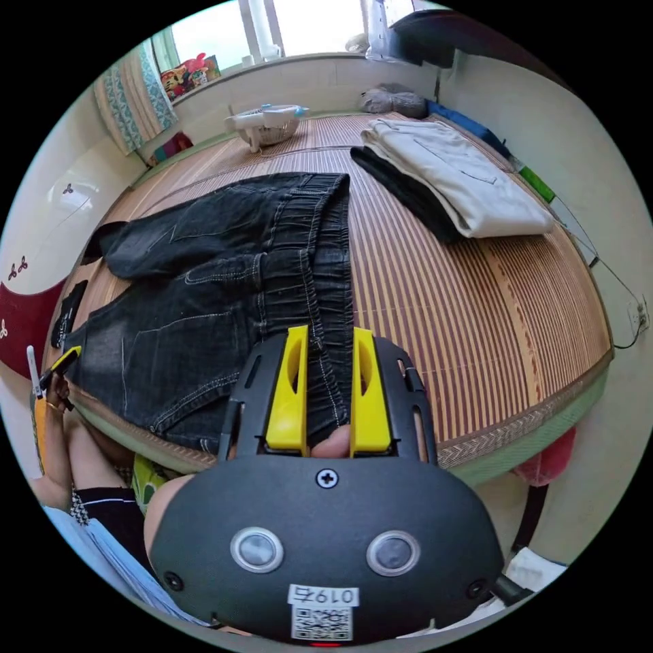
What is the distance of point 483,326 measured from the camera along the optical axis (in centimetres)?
21.1

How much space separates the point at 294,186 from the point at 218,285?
0.242 metres

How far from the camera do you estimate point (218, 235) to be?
0.298 metres

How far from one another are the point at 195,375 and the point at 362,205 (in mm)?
382

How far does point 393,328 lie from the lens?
0.218m

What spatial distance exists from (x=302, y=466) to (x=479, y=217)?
0.321 meters

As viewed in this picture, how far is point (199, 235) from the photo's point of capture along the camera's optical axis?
1.019 ft

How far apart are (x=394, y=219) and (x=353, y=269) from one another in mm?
135

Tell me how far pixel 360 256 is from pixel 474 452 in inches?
12.06

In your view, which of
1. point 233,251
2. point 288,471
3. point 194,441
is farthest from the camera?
point 233,251

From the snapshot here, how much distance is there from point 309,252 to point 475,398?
0.918ft

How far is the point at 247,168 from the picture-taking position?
0.441 meters

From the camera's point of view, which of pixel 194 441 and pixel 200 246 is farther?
pixel 200 246

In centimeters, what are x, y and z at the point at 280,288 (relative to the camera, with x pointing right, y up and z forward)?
(-5.7, 5.0, 22.3)

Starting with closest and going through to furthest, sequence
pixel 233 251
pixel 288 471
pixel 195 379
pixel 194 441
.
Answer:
pixel 288 471 < pixel 194 441 < pixel 195 379 < pixel 233 251

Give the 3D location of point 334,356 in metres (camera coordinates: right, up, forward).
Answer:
(0.007, -0.028, 0.203)

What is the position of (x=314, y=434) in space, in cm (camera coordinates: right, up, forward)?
(-1.3, -10.2, 17.0)

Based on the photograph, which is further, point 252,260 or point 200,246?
point 200,246

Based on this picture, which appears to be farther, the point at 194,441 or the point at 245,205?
the point at 245,205

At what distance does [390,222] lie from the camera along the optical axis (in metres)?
0.279

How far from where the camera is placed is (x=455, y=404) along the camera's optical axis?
0.182 m

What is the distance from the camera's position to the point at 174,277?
0.917ft

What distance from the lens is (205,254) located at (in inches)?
10.91
